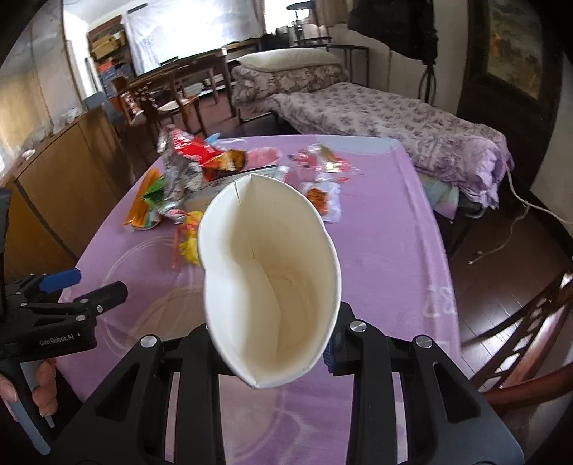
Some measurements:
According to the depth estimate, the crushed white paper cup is 4.3 inches from the camera.
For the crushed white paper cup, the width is 2.0 inches.
